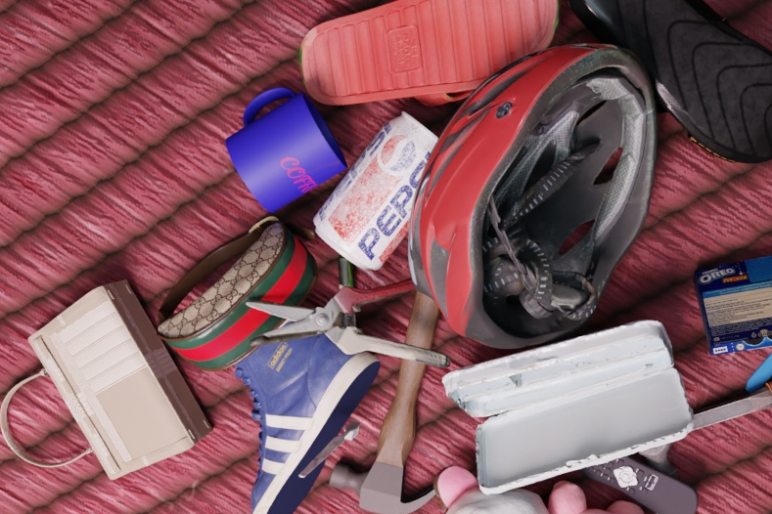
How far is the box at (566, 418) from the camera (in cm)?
81.3
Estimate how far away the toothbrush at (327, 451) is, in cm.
79.5
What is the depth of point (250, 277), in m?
0.805
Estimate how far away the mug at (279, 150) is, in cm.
84.3
